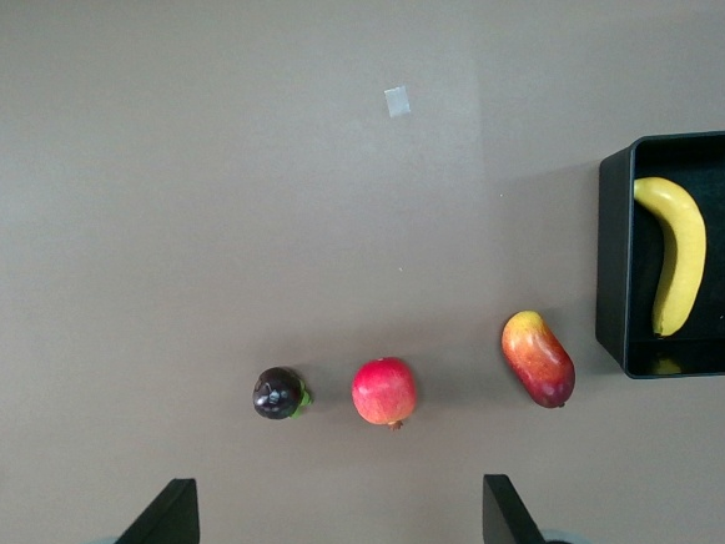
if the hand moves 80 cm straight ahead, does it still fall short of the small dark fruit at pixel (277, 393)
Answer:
No
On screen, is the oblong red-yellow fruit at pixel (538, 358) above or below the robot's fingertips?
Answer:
Above
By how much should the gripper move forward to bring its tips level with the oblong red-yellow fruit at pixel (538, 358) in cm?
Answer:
37.8 cm
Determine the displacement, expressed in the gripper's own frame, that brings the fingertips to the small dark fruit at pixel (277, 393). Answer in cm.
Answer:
Left 10.4 cm, down 7.9 cm, forward 40.5 cm
